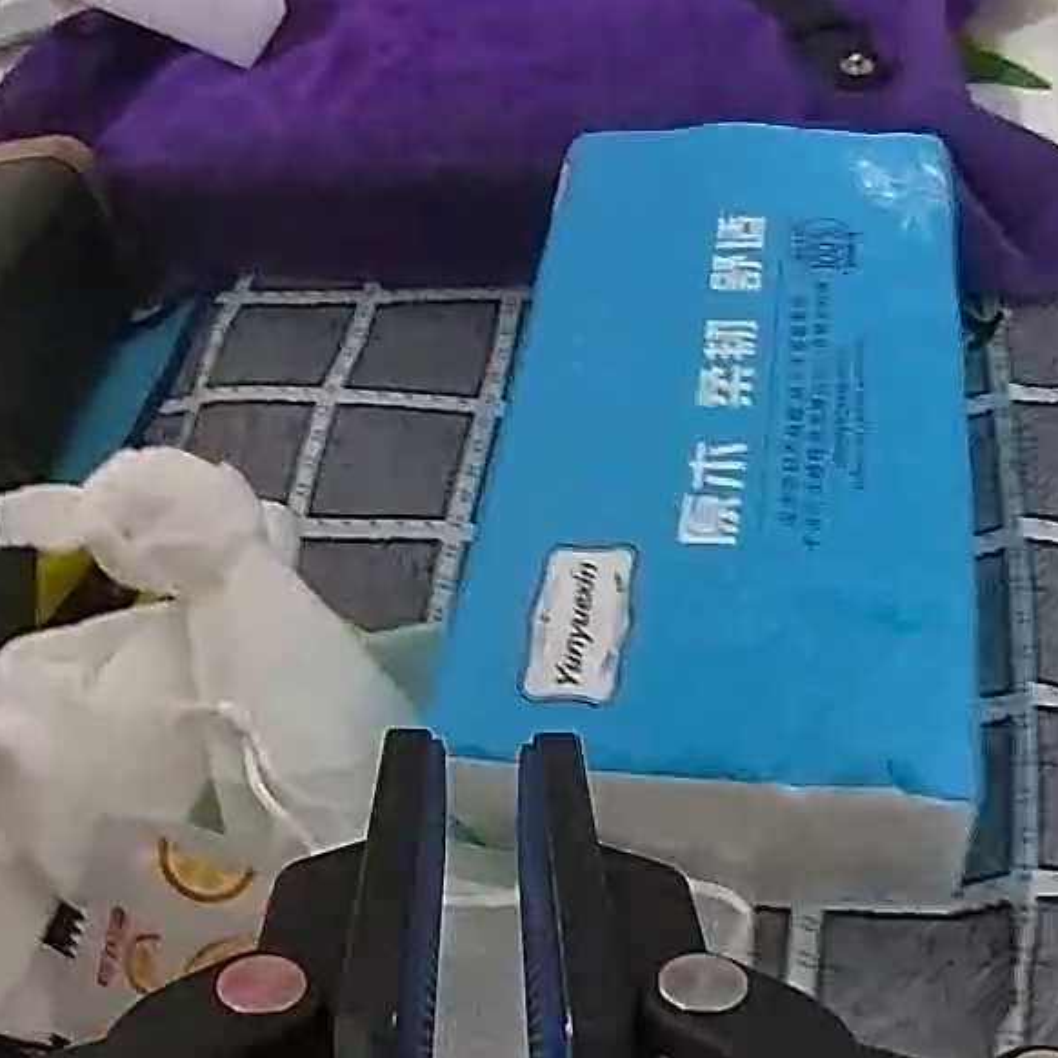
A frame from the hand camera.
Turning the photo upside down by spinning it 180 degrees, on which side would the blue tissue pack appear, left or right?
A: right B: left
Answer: B
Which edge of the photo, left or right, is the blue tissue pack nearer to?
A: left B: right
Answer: B
